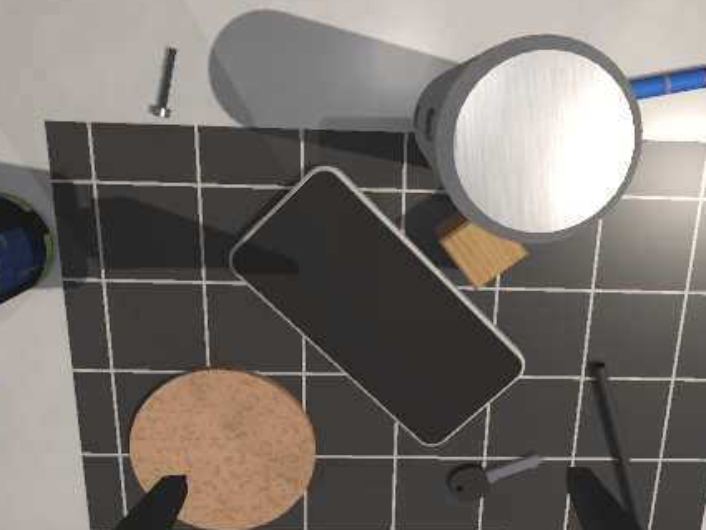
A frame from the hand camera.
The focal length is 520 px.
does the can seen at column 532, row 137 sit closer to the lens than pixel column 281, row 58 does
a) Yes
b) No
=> a
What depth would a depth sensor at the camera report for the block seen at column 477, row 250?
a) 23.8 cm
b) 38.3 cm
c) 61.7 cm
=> a
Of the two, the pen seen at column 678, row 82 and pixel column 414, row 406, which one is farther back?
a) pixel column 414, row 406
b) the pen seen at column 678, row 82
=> a
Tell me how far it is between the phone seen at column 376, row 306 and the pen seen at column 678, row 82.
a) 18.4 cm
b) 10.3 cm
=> a
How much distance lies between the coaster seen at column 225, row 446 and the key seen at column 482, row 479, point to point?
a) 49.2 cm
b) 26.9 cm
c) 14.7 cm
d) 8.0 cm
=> c
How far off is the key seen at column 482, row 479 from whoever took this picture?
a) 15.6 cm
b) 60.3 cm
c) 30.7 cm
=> c
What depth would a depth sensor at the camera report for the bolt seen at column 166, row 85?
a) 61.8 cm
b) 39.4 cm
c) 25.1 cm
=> c
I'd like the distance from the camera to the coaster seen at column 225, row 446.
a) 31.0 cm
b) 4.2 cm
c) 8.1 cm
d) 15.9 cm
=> a
